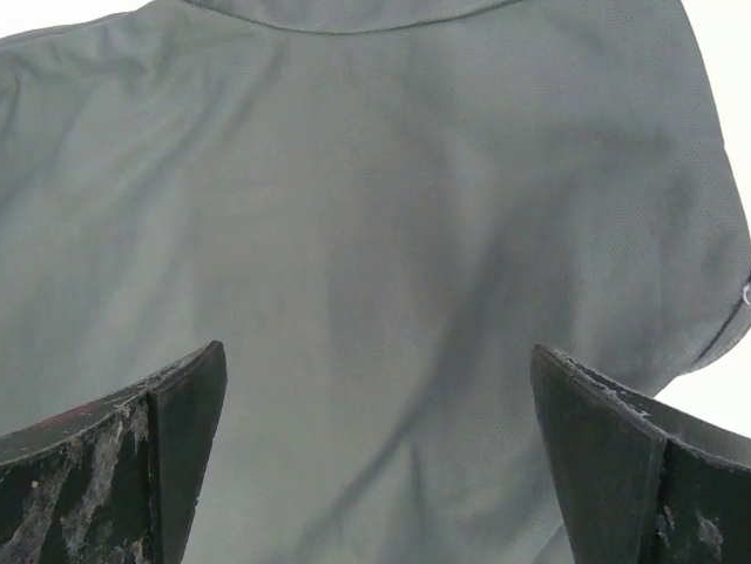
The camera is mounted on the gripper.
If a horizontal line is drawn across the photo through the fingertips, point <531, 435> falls below it.
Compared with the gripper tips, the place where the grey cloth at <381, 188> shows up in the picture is higher.
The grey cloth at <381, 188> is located 8.5cm from the end effector's fingertips.
